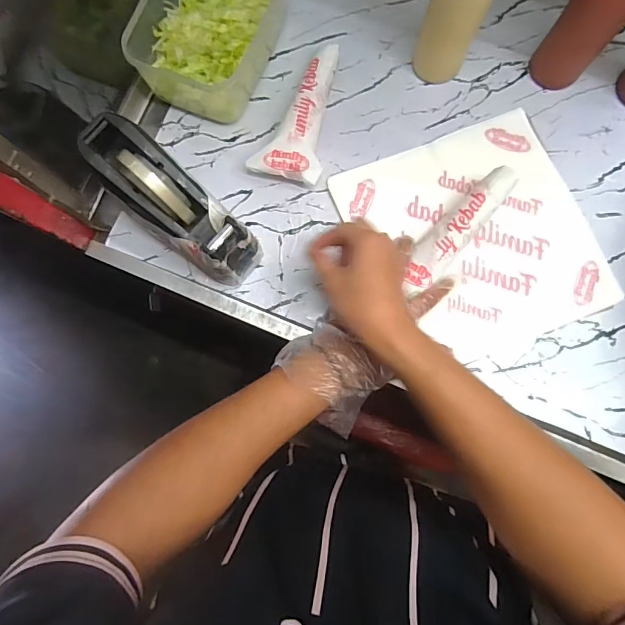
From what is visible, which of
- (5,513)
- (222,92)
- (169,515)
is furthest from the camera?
(5,513)

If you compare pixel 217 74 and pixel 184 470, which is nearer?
pixel 184 470

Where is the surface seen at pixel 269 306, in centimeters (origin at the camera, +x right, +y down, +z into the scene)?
(-5.1, -0.8, 50.0)

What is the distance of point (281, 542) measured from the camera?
0.335 metres

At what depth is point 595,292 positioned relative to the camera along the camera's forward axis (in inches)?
19.34

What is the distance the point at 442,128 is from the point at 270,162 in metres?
0.216

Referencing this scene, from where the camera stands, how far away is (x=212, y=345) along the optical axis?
1480mm

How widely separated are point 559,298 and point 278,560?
39.4cm

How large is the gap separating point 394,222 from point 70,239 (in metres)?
0.372

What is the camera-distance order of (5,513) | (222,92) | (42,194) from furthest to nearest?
(5,513)
(222,92)
(42,194)

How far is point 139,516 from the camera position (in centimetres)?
33.2

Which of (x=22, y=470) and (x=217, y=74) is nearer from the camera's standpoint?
(x=217, y=74)

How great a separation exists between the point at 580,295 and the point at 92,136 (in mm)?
543

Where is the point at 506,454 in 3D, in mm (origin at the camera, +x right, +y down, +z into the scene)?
(143, 105, 333)

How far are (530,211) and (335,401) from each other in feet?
1.049

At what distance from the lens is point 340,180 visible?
51.4 centimetres

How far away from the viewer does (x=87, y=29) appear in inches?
19.74

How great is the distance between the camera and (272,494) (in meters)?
0.407

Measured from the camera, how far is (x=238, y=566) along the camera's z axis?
0.301m

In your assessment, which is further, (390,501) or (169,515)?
(390,501)

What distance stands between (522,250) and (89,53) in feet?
1.866

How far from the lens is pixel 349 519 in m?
0.379

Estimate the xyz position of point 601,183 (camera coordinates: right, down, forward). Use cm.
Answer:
(33.4, -15.2, 51.4)
